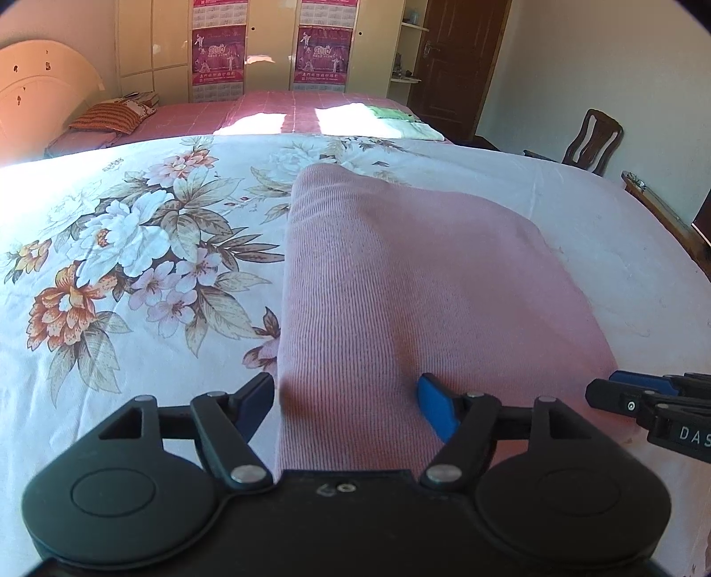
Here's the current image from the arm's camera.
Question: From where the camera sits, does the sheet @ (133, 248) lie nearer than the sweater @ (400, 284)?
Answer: No

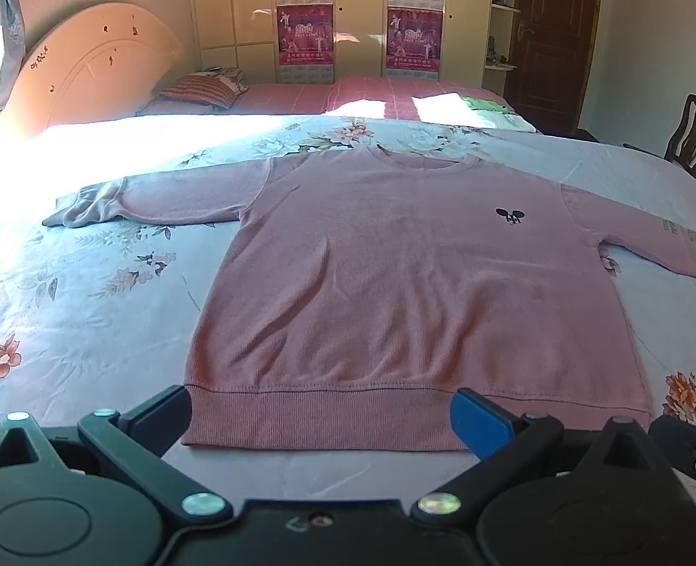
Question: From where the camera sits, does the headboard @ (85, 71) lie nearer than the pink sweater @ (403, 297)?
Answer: No

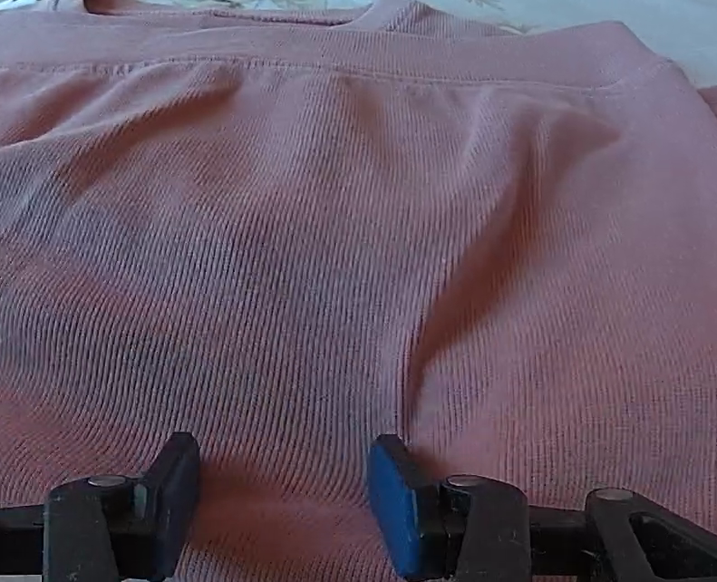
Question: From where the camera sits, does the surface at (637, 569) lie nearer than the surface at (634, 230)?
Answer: Yes

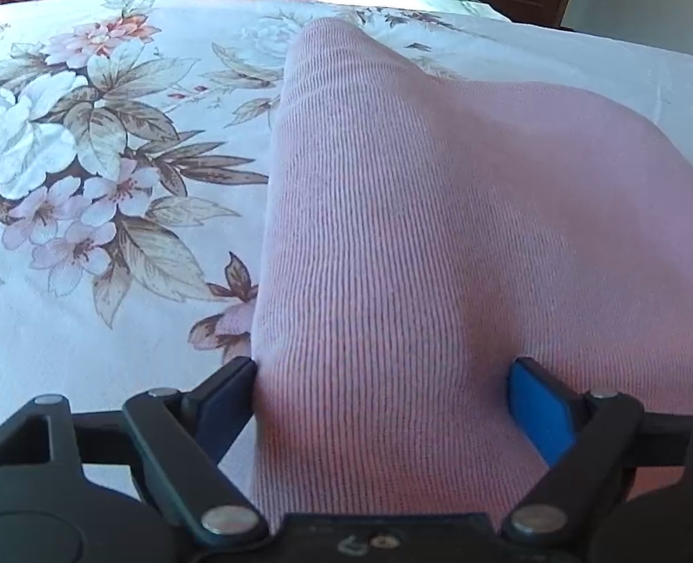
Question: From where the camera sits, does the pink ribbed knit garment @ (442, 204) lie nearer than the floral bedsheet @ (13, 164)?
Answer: Yes

